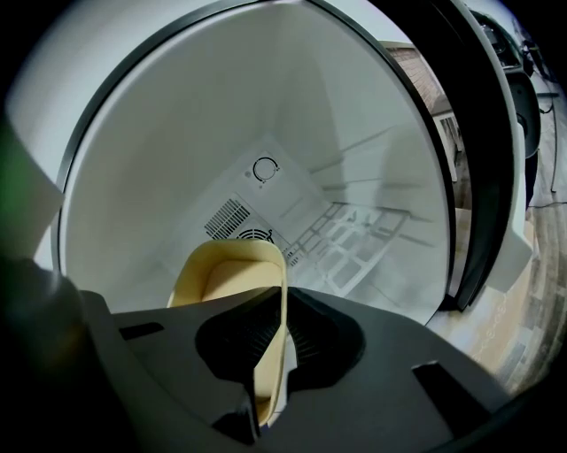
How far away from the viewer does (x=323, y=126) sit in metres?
0.121

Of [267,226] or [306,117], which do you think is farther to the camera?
[267,226]

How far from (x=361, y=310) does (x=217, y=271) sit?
0.151 m

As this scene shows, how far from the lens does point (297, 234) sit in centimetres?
27.1

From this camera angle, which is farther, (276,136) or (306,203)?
(306,203)

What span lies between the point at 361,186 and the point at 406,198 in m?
0.058

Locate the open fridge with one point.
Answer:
[222,134]

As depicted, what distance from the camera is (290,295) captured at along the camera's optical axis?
0.095 metres

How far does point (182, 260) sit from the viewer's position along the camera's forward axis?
0.242 m

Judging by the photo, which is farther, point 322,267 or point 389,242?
point 322,267

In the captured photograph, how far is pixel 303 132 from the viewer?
0.502ft

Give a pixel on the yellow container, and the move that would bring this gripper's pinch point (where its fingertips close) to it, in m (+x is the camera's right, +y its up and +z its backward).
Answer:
(226,270), offset (-0.060, -0.004, -0.039)

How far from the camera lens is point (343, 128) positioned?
105mm

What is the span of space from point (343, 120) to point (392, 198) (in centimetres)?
9.6

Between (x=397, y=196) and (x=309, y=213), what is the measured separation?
168 millimetres

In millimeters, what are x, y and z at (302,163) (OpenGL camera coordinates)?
(34, 105, -224)

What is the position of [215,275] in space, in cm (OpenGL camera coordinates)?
(-8.2, -6.5, -14.5)

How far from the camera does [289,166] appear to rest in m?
0.246

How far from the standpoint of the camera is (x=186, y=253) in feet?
0.791
